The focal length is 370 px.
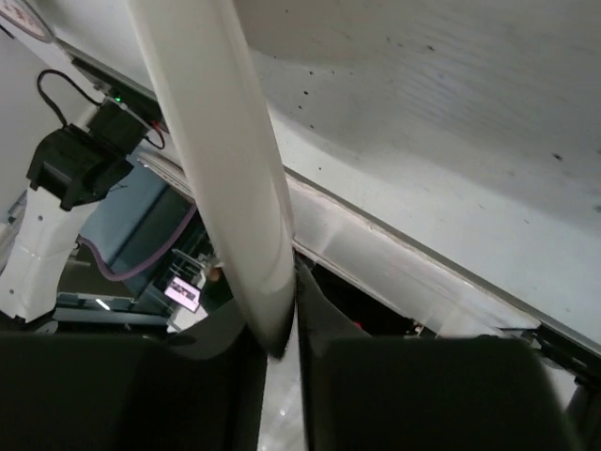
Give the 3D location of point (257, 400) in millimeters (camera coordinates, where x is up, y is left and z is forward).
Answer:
(-48, 12, 105)

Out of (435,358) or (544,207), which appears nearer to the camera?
(435,358)

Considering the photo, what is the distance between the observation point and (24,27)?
1.262 feet

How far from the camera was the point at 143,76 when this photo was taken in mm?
357

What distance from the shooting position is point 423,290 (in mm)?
455

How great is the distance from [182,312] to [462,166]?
3177 mm

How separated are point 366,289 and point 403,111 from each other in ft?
2.274

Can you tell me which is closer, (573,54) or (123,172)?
(573,54)

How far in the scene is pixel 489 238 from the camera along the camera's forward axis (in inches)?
8.59

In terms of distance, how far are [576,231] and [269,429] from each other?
1.107 metres

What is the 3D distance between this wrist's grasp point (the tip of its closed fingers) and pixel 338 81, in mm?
89

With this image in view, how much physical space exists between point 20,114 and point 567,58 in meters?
0.863

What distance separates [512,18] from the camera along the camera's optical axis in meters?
0.093

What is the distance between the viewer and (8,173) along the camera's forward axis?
72.1cm

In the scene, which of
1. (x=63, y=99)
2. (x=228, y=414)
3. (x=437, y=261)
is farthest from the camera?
(x=63, y=99)

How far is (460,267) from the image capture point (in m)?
0.307

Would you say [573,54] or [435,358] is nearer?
[435,358]

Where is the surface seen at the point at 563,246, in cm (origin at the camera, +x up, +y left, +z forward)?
(-0.8, -12.8, 17.6)

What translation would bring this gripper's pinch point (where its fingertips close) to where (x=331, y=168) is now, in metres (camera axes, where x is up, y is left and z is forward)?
(0.063, -0.029, 0.127)

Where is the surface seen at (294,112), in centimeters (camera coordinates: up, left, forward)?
(7.2, 0.4, 22.3)

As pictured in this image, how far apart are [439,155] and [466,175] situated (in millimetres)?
16

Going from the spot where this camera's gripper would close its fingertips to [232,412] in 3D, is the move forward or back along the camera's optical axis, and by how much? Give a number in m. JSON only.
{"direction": "back", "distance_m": 0.082}

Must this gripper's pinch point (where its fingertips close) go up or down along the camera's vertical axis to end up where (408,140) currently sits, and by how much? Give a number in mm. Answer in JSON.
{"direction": "up", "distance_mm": 60}

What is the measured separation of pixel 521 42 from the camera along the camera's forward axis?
3.82 inches

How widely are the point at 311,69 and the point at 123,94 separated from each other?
14.19 inches

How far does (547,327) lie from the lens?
1.010 feet

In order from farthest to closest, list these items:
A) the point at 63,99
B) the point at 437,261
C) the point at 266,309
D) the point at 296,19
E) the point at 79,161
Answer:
the point at 63,99, the point at 79,161, the point at 437,261, the point at 296,19, the point at 266,309
